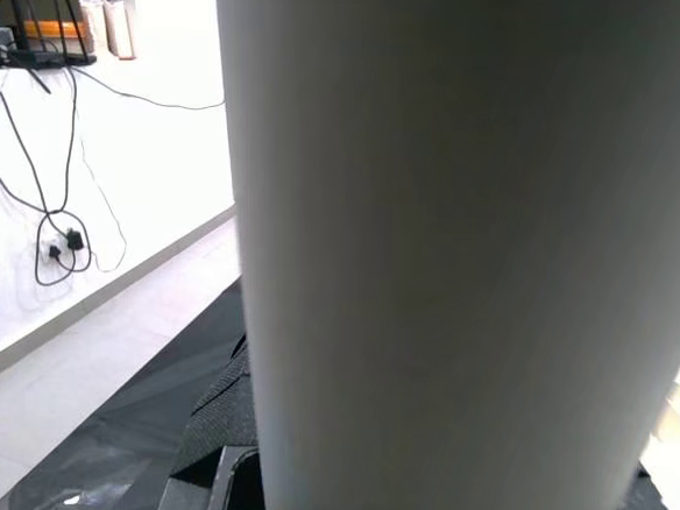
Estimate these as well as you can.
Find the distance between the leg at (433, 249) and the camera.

About 5 cm.

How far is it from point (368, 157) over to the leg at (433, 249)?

About 1 cm.

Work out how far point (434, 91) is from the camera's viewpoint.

About 4 cm.

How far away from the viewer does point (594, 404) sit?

About 5 cm.

